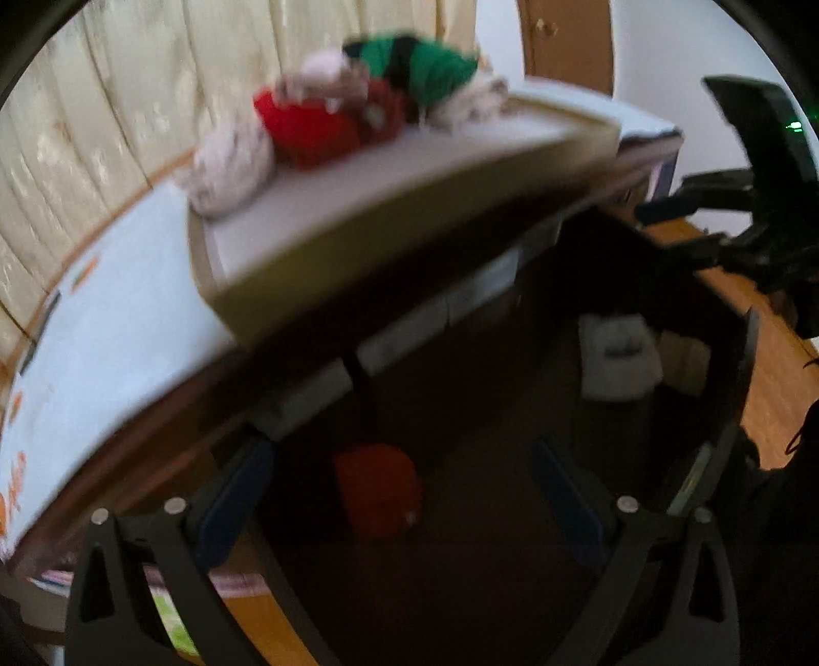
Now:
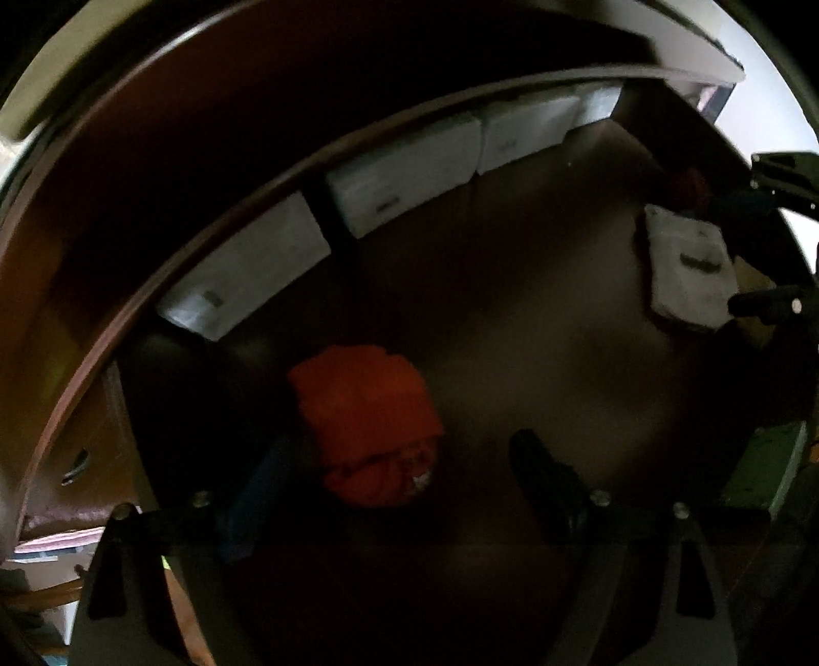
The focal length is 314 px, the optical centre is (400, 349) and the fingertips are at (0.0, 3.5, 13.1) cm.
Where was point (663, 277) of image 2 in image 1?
[590, 372]
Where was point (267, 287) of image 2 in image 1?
[312, 409]
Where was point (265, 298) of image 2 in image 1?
[310, 416]
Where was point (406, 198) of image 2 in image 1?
[401, 348]
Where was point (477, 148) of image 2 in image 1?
[446, 306]
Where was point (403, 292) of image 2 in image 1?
[402, 412]
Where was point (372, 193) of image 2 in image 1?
[378, 348]
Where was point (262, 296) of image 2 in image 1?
[309, 414]
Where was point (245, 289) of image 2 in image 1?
[298, 410]
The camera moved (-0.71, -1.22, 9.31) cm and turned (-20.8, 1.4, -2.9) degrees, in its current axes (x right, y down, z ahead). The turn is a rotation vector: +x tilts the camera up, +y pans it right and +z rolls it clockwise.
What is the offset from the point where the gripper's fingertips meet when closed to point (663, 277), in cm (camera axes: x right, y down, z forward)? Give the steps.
Same point in image 1: (590, 372)
Lens distortion: too large to triangulate
Depth by eye ≈ 14.8 cm
Right of the camera ≈ 17.3 cm
Down from the camera ≈ -4.8 cm
From the fingertips = (right, down, depth) − fingertips = (17.3, -4.8, 14.8) − (0.0, 3.5, 13.1) = (17.3, -8.3, 1.7) cm
Between the fingers? no
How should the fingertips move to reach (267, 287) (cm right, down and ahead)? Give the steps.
Same point in image 1: (312, 409)
Lens distortion: too large to triangulate
Depth by eye ≈ 15.3 cm
Right of the camera ≈ -7.1 cm
Down from the camera ≈ -3.3 cm
From the fingertips = (right, down, depth) − fingertips = (-7.1, -3.3, 15.3) − (0.0, 3.5, 13.1) = (-7.1, -6.8, 2.2) cm
Between the fingers? no
